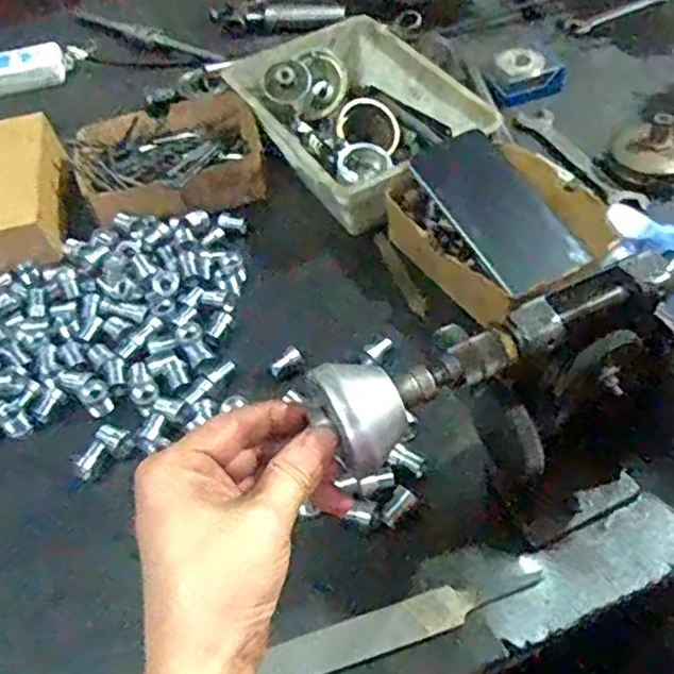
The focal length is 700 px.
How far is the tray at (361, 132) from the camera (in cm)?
68.2
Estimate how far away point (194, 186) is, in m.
0.665
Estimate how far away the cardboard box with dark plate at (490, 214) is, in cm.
58.0
